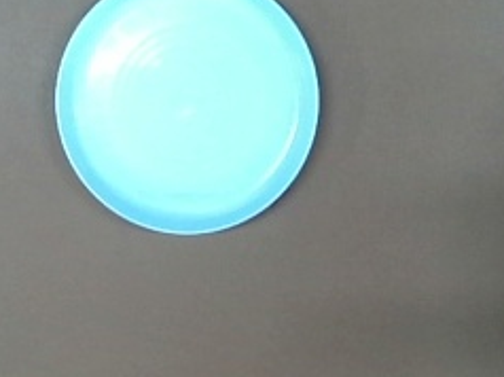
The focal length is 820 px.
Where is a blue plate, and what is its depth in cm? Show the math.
Position in the image: (185, 85)
Edge pixels: (56, 101), (318, 101)
Span in pixels = 318 - 56 = 262 px
Physical span ≈ 18.6 cm
Distance = focal length · physical span / span in pixels = 820 · 18.6 / 262 = 58.2 cm
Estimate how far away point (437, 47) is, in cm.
57.8
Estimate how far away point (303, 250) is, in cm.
60.7
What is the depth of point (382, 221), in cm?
60.0
